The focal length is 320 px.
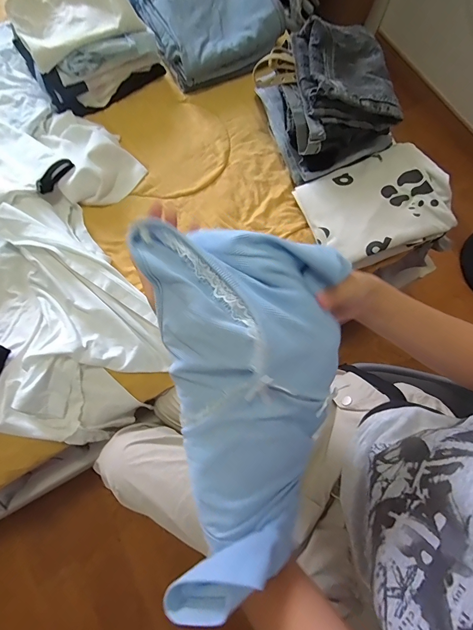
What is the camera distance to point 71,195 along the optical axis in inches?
26.04

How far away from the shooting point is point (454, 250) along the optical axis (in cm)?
117.0

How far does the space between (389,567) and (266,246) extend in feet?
0.915

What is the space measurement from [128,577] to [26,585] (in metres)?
0.267

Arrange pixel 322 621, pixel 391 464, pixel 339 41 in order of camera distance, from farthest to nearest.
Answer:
pixel 339 41, pixel 391 464, pixel 322 621

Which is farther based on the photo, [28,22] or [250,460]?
[28,22]

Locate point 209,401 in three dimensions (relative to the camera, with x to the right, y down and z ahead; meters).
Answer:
(-0.023, 0.075, 0.280)

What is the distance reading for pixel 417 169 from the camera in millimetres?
620

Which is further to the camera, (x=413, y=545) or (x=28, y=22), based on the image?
(x=28, y=22)

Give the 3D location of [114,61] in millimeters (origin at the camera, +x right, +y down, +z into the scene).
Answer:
(-267, -554, 697)

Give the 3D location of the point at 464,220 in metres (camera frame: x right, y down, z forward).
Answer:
(0.922, -0.380, 1.293)

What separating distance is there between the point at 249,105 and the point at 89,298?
0.596m

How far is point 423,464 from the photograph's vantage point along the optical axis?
0.993 ft

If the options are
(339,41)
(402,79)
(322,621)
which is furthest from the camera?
(402,79)

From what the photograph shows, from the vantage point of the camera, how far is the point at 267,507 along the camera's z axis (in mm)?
285

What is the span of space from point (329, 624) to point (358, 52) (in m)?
0.846

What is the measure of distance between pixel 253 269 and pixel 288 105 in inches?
20.95

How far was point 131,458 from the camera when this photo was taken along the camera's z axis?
54.2 centimetres

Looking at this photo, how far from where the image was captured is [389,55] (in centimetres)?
136.0

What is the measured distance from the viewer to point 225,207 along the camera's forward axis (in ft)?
2.305

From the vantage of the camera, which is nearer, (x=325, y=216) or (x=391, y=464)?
(x=391, y=464)

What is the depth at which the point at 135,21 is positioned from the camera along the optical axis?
0.689m

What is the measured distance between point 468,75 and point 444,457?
1.447 metres
